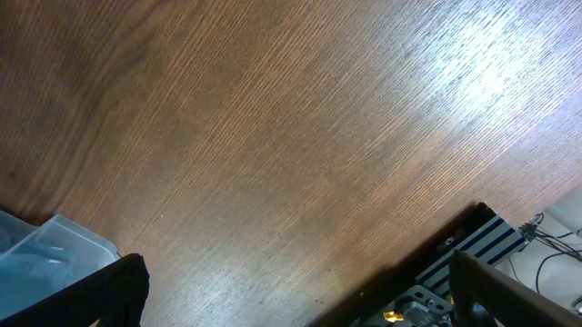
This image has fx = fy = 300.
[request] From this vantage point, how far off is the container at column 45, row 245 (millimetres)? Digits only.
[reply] 277
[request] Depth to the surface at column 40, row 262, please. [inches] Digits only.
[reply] 11
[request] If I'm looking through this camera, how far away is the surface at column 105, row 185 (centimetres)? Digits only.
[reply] 26
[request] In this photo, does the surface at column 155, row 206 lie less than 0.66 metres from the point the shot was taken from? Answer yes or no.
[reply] yes
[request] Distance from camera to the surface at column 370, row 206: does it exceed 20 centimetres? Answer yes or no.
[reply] yes
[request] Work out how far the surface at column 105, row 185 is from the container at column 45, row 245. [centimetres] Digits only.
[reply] 9
